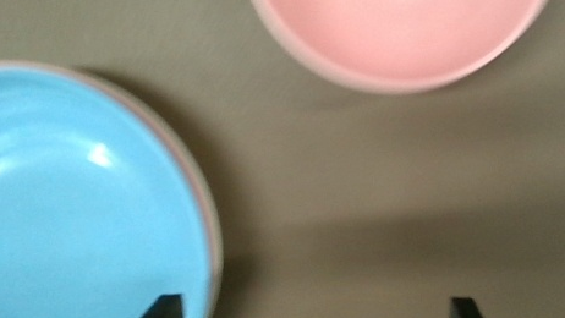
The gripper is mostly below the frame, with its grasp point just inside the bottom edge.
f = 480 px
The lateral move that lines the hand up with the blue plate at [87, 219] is 5.7 in left.
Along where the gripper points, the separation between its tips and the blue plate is 4.5 in.
